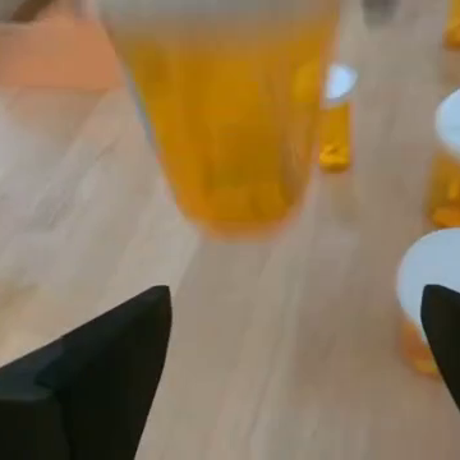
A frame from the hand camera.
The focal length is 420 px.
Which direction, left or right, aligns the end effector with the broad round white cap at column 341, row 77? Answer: right
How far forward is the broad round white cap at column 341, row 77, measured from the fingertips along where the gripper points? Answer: 13 centimetres
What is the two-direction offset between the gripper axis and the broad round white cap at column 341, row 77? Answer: 3 centimetres right, 6 centimetres up
